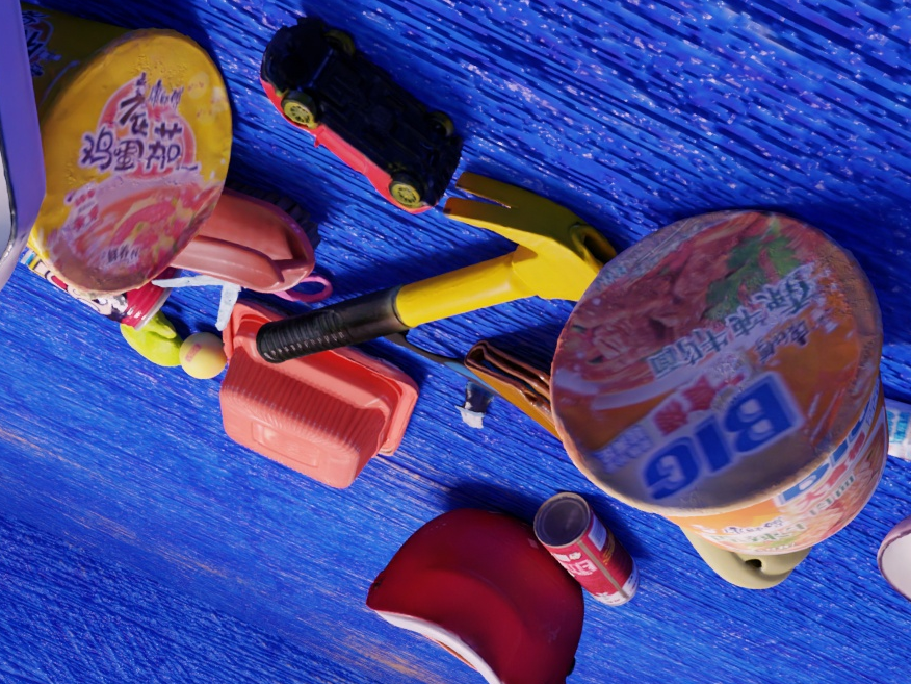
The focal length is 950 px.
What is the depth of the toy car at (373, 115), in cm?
45.3
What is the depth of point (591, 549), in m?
0.836
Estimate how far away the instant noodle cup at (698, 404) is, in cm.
46.1
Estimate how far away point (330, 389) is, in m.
0.744
